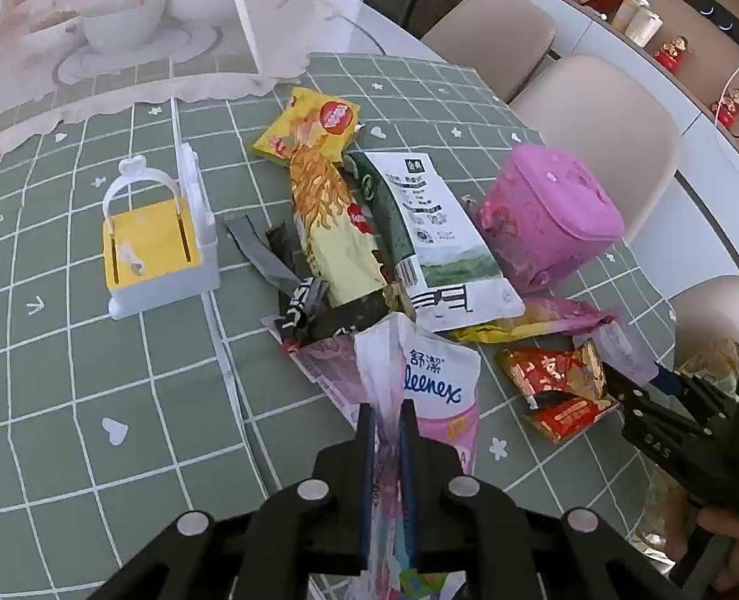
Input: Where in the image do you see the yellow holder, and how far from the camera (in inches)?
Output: x=152, y=247, 7.3 inches
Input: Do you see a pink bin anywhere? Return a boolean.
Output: true
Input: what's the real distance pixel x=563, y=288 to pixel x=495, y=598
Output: 12.0 inches or so.
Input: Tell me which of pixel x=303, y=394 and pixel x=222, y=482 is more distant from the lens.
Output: That would be pixel x=303, y=394.
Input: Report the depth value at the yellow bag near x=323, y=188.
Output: 8.9 inches.
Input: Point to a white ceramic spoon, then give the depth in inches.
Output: I'd need a view that shows the white ceramic spoon, and this one doesn't.
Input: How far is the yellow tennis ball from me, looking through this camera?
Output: I can't tell, because I don't see any yellow tennis ball.
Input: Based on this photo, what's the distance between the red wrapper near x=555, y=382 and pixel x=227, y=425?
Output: 7.9 inches or so.
